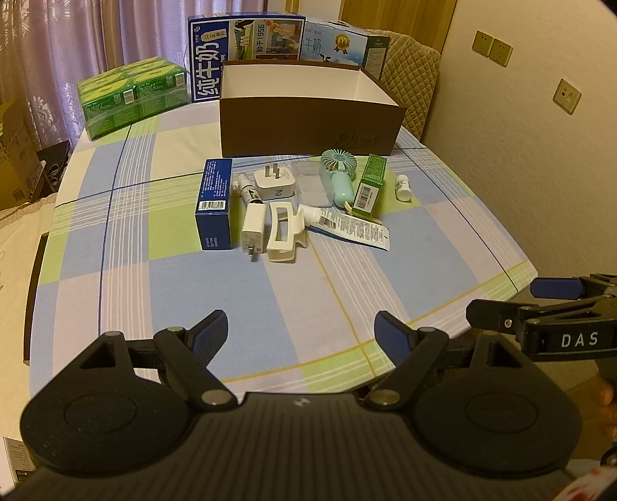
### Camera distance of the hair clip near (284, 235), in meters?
0.369

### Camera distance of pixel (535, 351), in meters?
0.091

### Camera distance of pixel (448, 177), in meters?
0.545

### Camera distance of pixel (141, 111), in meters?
0.540

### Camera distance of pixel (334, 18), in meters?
0.712

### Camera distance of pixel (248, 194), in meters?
0.404

